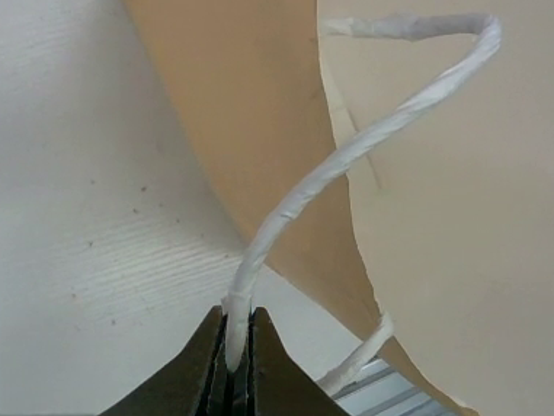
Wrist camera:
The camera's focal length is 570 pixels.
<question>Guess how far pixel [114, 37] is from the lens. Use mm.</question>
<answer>369 millimeters</answer>
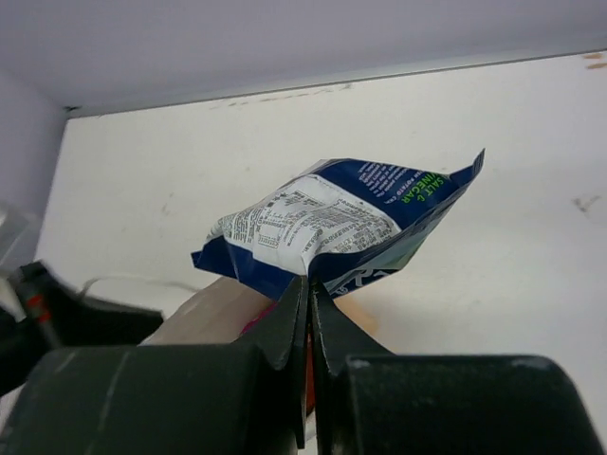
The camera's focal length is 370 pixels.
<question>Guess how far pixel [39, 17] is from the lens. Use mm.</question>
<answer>626 millimeters</answer>
